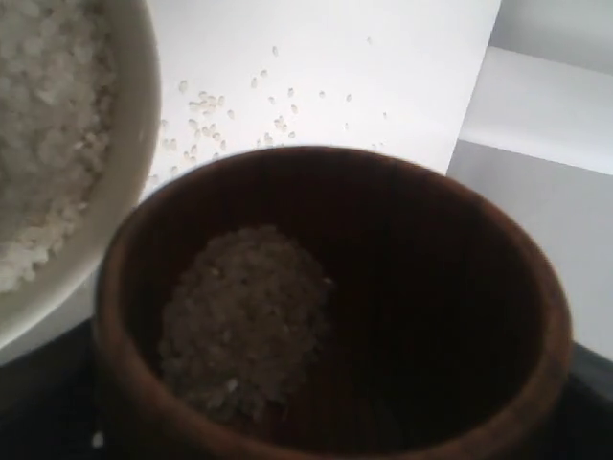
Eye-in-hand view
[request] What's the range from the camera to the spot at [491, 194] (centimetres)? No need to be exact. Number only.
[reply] 48
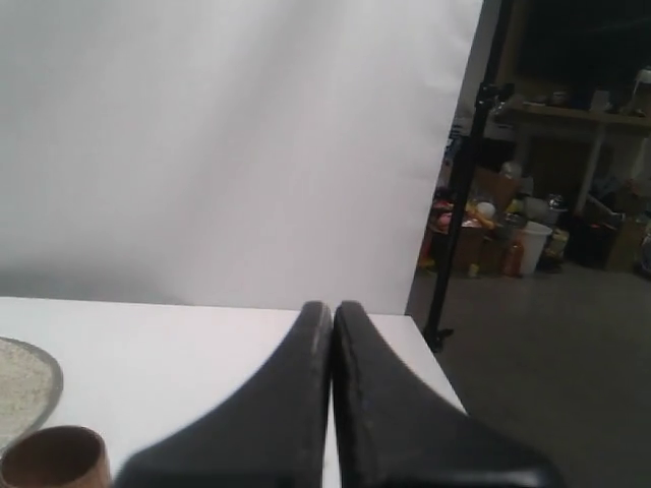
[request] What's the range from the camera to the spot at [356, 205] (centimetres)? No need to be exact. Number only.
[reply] 74
